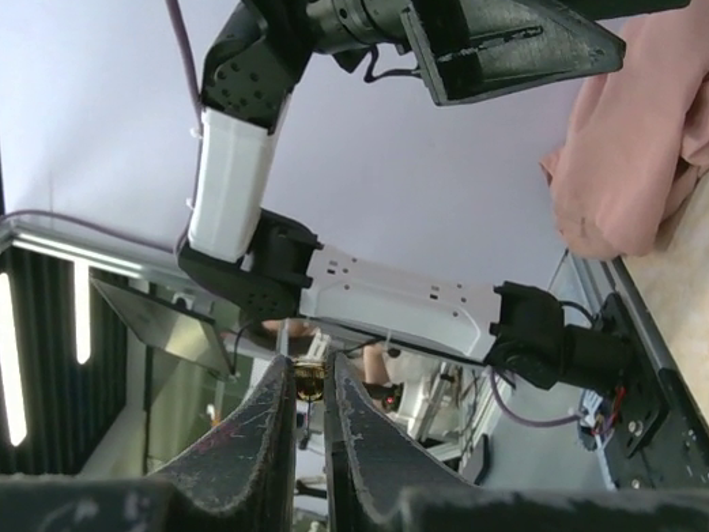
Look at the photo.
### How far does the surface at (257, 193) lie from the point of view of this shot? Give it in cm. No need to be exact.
That's 50 centimetres.

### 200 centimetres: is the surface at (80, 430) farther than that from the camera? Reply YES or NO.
YES

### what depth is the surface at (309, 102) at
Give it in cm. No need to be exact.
I'd say 84 centimetres.

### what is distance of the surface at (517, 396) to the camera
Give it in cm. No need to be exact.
94 centimetres or so.

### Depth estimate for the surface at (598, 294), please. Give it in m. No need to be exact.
It's roughly 0.74 metres from the lens.

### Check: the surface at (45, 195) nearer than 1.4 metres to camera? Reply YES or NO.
YES

